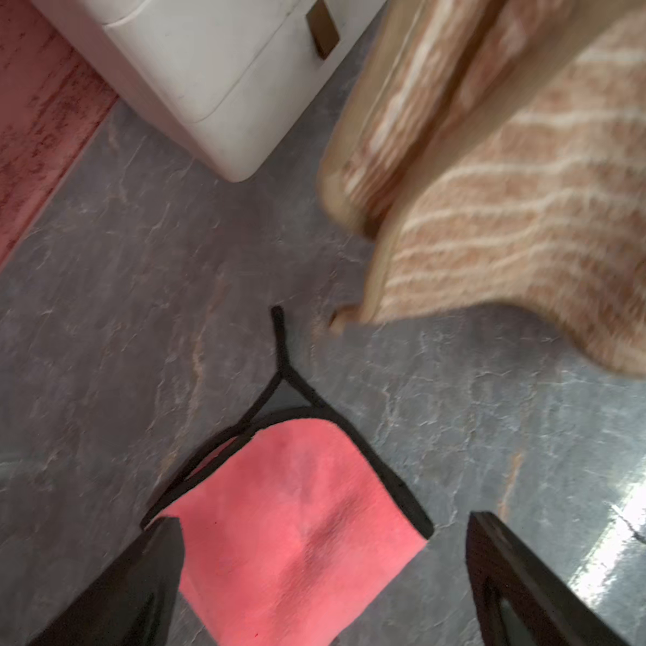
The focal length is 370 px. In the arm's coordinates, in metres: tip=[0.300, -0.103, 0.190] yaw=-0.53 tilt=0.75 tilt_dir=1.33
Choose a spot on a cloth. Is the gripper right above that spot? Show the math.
Cloth: at (584, 161)
Going straight down, the gripper lands at: (389, 461)
Gap right in the picture ≈ 0.093 m
Gap up in the picture ≈ 0.120 m
Picture right, in the arm's axes = (cos(yaw), sin(yaw)) = (cos(-0.53), sin(-0.53)) = (0.863, -0.506)
Picture up, in the arm's axes = (-sin(yaw), cos(yaw)) = (0.506, 0.863)
Move = gap right · picture right + gap up · picture up = 0.093 · (0.863, -0.506) + 0.120 · (0.506, 0.863) = (0.141, 0.057) m
Target = tip + move = (0.300, -0.103) + (0.141, 0.057) = (0.441, -0.046) m
Length of the move = √(0.141² + 0.057²) = 0.152 m
Lined up (within 0.02 m)? 0.152 ≥ 0.02, so no
